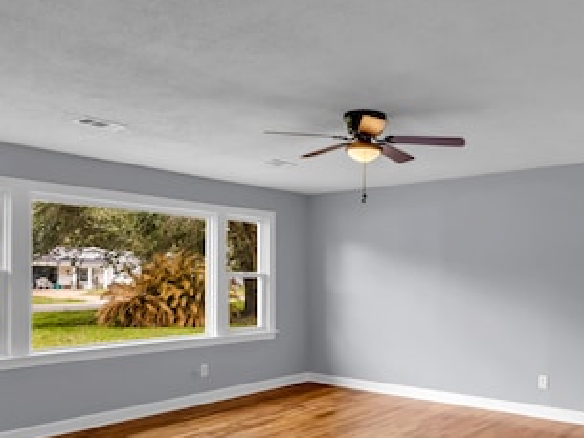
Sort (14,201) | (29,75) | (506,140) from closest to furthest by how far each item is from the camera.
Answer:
(29,75), (506,140), (14,201)

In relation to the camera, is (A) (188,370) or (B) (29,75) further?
(A) (188,370)

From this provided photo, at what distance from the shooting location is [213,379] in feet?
20.9

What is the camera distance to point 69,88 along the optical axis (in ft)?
12.1

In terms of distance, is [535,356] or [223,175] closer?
[535,356]

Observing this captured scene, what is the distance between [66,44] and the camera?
3044 mm

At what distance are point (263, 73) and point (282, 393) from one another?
447cm

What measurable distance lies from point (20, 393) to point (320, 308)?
3530 mm

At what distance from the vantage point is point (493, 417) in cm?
516

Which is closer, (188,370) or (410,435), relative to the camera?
(410,435)

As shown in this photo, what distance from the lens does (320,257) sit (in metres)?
7.42

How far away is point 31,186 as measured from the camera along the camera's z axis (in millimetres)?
5282

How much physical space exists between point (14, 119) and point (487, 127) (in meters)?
3.32

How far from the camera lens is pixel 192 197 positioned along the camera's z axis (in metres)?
6.36

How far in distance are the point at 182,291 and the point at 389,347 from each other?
252cm

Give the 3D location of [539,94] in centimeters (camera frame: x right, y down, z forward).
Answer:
(149, -74, 332)

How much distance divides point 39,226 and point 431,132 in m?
3.74

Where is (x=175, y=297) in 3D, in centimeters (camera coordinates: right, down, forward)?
(-132, 95, 689)

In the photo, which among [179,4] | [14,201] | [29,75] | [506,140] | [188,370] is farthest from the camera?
[188,370]

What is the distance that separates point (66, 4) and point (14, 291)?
3.21 metres

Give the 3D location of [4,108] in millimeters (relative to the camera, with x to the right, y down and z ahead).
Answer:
(-1807, -682, 4135)

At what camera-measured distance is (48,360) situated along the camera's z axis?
5.20 metres

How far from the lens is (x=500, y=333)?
5.51m
